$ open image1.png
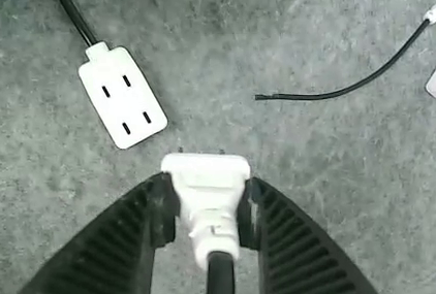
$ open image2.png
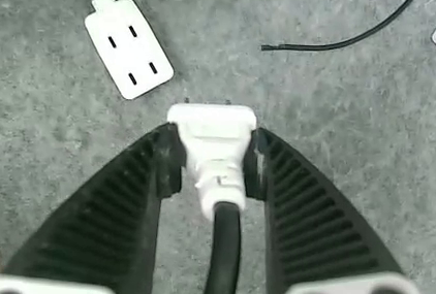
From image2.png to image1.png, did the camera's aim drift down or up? Up
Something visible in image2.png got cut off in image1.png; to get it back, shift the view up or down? Down
